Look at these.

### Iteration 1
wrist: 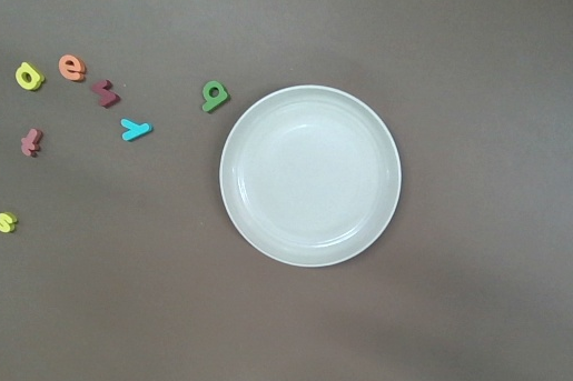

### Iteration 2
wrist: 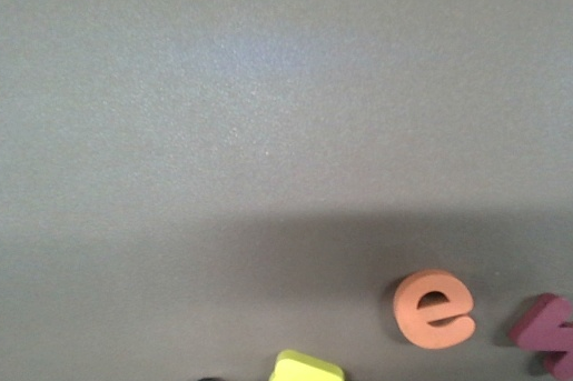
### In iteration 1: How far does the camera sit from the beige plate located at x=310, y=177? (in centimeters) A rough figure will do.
49

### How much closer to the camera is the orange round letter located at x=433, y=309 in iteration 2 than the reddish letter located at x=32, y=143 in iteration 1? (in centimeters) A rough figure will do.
36

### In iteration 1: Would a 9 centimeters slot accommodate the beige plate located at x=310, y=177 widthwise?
no

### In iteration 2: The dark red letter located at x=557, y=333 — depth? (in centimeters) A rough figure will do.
14

